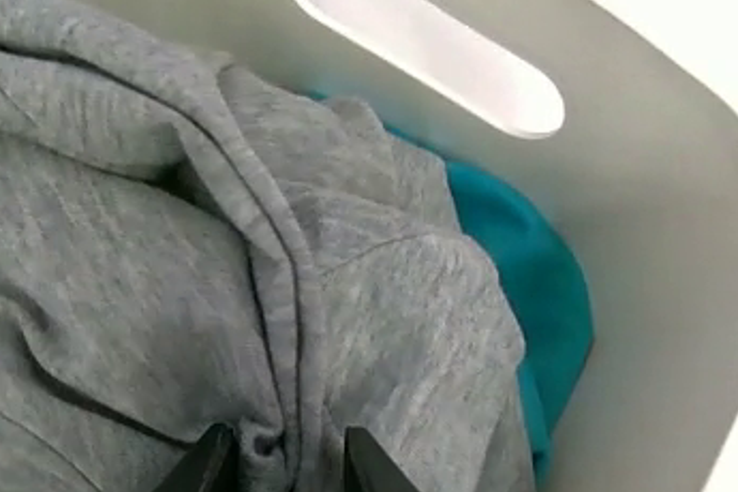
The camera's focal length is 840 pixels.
Euclidean distance to the white basket located at (681, 247) from fingertips: 5 in.
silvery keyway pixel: Not in frame.
end effector lateral offset to the teal cloth located at (523, 272): 3 in right.
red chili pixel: Not visible.
end effector tip to the grey t-shirt located at (39, 247) distance: 2 in.
